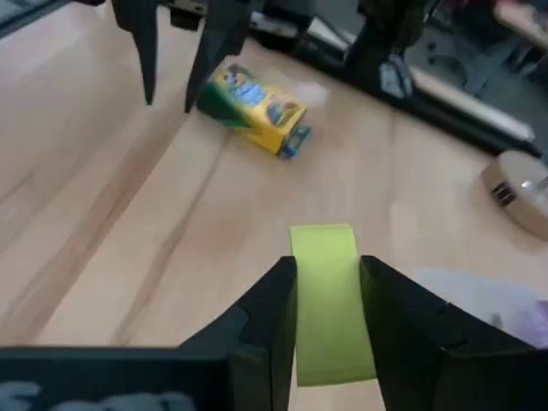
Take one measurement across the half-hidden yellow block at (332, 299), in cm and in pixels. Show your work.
Physical size ≈ 4.3 cm
Endpoints: (329, 225), (336, 383)
Size in the image = √((336 - 329)² + (383 - 225)²) = 158 px
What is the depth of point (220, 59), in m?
0.27
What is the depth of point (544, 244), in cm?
47.6
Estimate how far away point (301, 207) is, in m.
0.35
